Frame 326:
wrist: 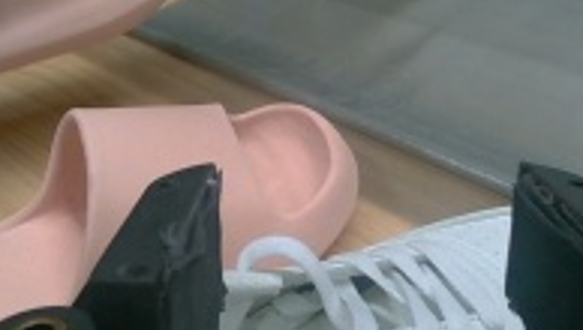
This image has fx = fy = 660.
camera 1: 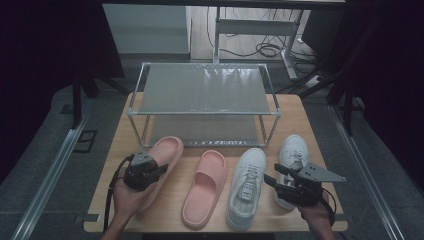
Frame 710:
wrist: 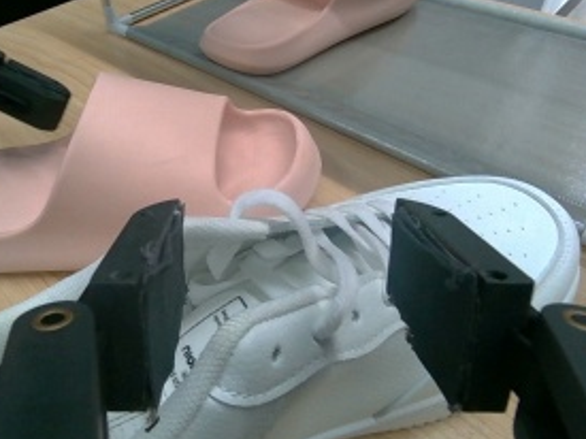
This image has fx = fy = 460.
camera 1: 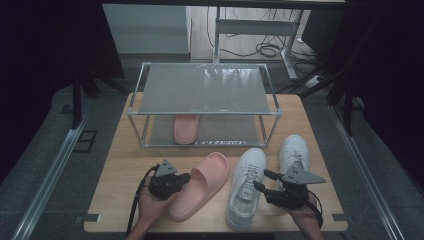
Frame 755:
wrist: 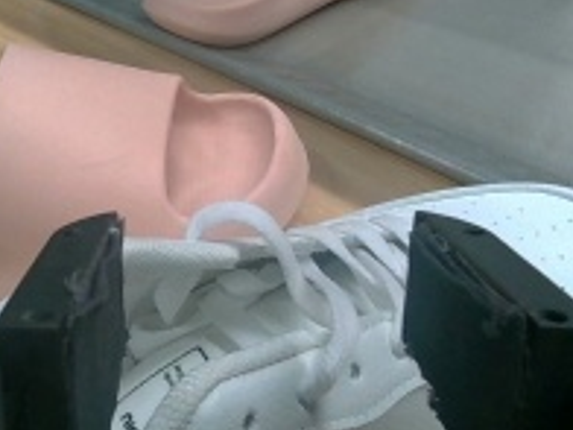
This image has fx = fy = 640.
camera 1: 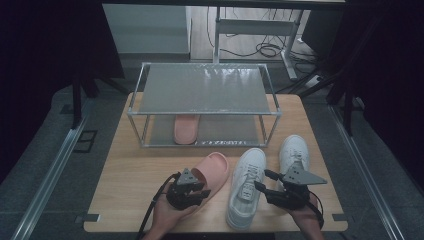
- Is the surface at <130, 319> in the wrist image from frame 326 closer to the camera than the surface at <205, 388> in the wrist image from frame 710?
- yes
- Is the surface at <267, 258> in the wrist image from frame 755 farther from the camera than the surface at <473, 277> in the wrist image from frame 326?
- no
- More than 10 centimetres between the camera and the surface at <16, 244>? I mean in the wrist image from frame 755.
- yes
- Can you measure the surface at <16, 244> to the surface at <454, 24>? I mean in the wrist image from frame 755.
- approximately 31.6 centimetres
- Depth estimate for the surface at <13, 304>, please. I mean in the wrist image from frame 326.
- approximately 27.8 centimetres
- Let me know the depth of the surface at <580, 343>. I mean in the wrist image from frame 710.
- approximately 6.5 centimetres
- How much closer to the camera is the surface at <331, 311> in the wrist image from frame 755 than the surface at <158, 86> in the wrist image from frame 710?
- 11.3 centimetres
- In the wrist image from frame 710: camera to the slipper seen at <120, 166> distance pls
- approximately 21.5 centimetres
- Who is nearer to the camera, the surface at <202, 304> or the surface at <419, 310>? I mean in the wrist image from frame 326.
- the surface at <202, 304>
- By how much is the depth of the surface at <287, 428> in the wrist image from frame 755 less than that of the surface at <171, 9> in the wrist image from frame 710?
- 36.8 centimetres
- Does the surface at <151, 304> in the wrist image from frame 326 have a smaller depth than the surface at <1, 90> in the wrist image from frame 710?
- yes
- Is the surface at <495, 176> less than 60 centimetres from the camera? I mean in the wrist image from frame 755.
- yes
